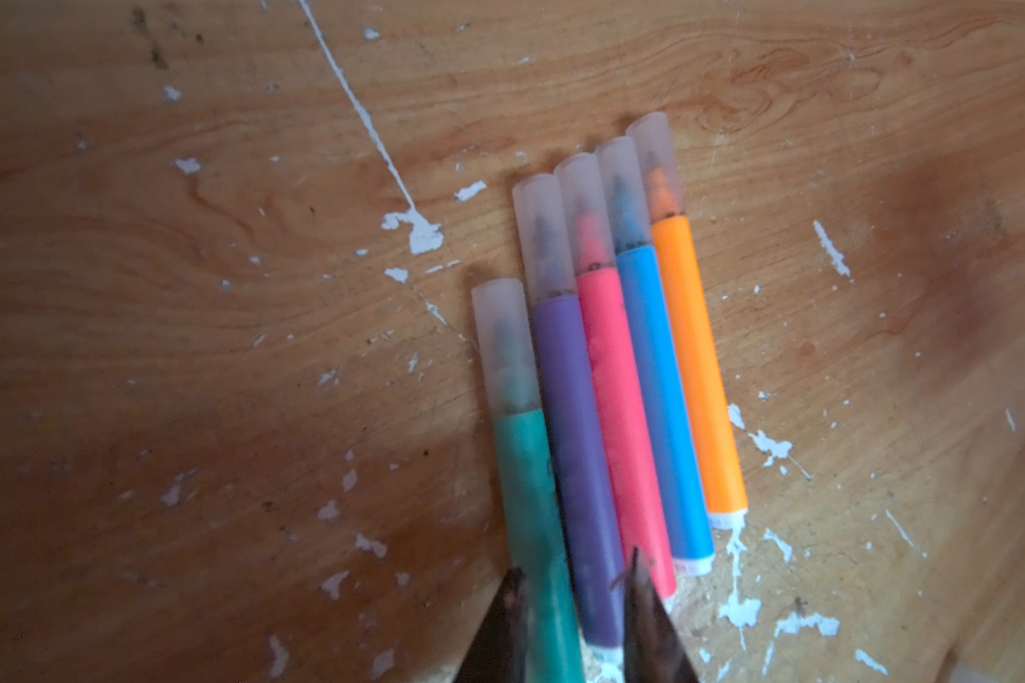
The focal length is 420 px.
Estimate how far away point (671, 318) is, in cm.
14.1
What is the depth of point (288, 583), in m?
0.103
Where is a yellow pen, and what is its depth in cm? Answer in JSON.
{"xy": [651, 126], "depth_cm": 14.6}
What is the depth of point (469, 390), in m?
0.125
